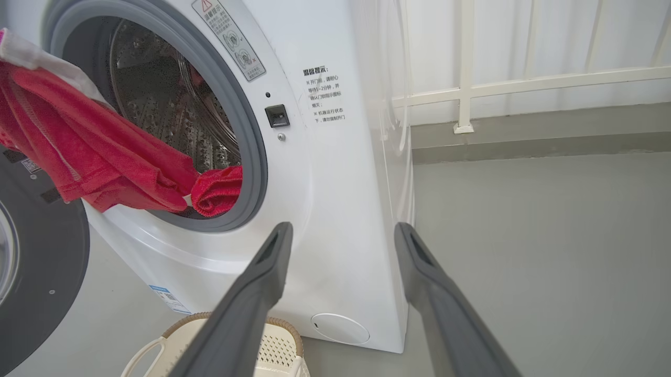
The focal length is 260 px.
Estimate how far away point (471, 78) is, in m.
0.859
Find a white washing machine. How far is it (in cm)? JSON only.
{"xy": [296, 61], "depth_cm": 20.7}
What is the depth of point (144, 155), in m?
0.311
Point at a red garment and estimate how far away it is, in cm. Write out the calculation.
Pixel: (215, 192)
Opposite edges: (214, 170), (222, 213)
Apparent size = sqrt((222 - 214)^2 + (213 - 170)^2) = 44 px
True size ≈ 6.9 cm
Distance = focal length * true size / apparent size = 260 * 6.9 / 44 = 40.8 cm
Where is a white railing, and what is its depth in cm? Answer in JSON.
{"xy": [474, 92], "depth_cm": 87.7}
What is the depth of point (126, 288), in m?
0.803
